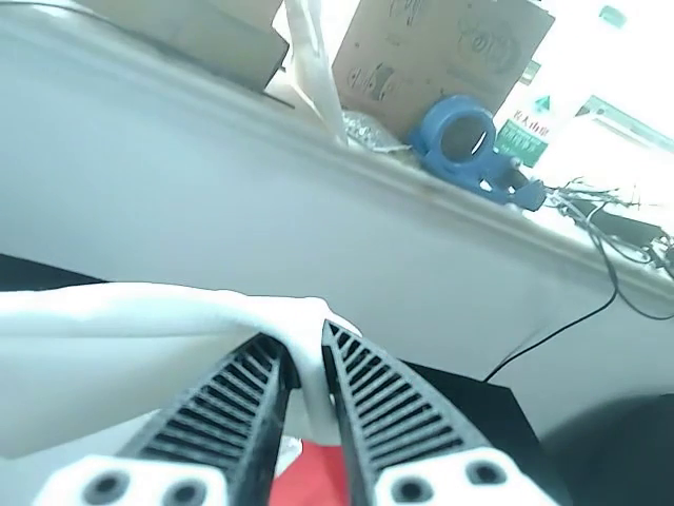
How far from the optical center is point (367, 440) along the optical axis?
8.7 centimetres

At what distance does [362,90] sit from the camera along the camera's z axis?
0.47 meters

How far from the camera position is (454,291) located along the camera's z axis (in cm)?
56.0

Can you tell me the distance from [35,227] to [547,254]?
0.53m

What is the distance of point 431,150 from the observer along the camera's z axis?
466mm

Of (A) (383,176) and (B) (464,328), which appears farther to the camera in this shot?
(B) (464,328)

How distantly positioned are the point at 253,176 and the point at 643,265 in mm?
469

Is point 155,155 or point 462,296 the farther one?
point 462,296

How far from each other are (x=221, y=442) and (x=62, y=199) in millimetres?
440

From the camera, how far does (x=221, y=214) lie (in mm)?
476

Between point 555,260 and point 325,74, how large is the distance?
0.33m

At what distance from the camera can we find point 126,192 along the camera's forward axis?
1.490ft

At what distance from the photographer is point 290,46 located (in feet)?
1.36

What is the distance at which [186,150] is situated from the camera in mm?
435

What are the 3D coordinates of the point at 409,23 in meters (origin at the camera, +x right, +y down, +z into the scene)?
(0.070, -0.204, 0.440)

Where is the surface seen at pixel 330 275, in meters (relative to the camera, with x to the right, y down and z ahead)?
(-0.002, 0.033, 0.532)
